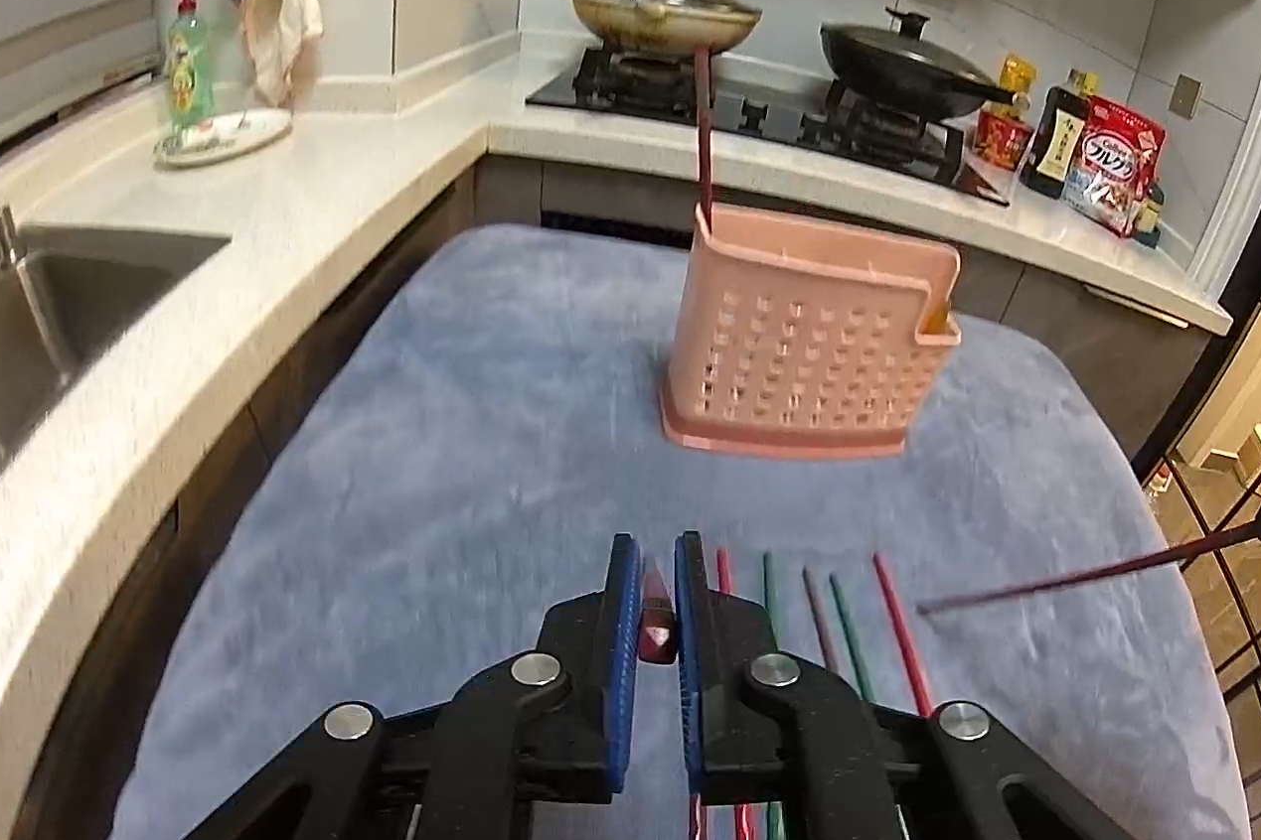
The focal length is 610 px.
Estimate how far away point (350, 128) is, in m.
0.67
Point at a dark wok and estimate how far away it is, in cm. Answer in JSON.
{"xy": [910, 75], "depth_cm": 80.0}
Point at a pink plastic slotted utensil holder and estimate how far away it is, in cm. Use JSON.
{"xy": [805, 350], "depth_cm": 36.0}
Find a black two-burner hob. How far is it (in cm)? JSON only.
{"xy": [866, 129], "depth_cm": 95.3}
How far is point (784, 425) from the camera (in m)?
0.40
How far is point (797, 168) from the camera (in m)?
0.75
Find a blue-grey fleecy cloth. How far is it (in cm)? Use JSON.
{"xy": [457, 489], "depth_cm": 34.7}
